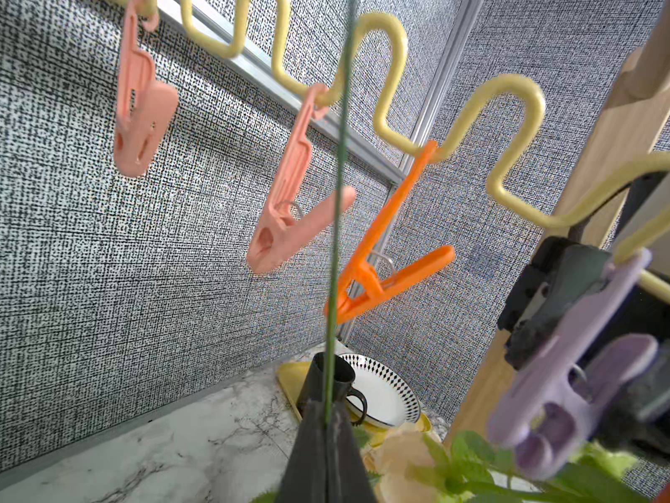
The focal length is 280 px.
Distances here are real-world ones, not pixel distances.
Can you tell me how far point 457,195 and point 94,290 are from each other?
0.75 m

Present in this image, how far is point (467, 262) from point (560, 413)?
68.9 cm

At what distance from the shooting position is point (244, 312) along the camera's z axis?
51.4 cm

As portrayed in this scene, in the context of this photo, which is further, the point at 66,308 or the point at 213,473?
the point at 213,473

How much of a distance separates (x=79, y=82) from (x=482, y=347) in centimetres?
82.3

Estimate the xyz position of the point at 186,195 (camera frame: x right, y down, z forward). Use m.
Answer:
(-0.191, -0.068, 0.351)

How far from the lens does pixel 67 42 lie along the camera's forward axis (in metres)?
0.22

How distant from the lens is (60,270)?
0.889 feet

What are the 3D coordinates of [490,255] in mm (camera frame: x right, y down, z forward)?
(373, 9, 698)

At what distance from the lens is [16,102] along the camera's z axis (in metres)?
0.21

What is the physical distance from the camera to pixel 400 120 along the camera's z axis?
0.70m

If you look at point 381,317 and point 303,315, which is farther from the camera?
point 381,317

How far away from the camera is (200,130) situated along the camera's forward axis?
0.34 m

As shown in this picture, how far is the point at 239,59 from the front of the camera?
30.1 centimetres

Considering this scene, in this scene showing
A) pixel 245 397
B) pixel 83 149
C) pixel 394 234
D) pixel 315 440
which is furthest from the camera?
pixel 394 234

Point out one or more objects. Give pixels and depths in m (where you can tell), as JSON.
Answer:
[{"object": "purple clip", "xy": [552, 392], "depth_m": 0.084}, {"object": "peach rose", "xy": [401, 453]}, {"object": "black mug", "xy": [316, 382]}, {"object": "orange clip", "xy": [369, 281]}]

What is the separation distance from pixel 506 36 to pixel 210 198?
30.75 inches

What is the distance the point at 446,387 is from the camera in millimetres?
731
